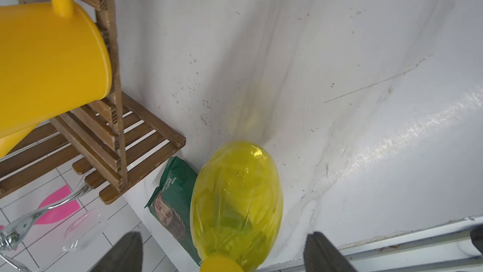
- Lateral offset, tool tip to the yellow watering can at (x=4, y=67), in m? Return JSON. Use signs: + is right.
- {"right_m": -0.152}
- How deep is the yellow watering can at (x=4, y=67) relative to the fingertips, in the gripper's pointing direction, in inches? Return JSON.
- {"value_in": 3.6}
